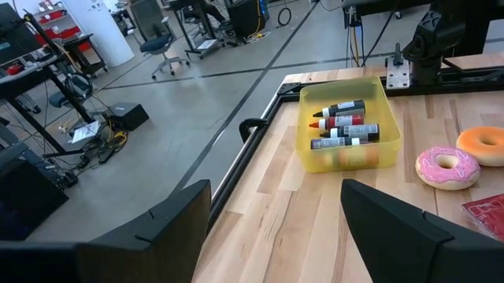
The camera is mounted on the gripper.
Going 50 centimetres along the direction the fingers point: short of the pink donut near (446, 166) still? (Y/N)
N.
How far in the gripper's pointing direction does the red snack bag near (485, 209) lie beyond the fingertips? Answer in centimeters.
20.0 centimetres.
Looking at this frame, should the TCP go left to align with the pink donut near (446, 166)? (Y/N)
N.
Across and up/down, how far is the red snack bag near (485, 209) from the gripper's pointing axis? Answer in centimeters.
30.7 centimetres to the right; 14.8 centimetres down.
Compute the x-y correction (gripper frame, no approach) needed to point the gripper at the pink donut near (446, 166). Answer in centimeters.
30.5 centimetres to the right; 12.1 centimetres down.
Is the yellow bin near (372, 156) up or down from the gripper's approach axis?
Down.
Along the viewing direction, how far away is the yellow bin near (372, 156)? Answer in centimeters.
45.9 centimetres.
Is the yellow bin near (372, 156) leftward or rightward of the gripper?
Right.
